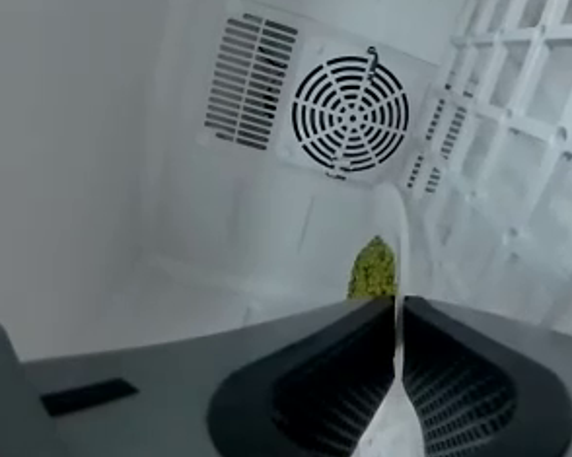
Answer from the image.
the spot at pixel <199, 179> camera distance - 229 millimetres
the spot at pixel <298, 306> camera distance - 272 millimetres
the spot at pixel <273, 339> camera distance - 87 millimetres
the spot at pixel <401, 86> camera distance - 165 millimetres
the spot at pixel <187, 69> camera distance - 186 millimetres
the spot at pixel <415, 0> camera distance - 140 millimetres
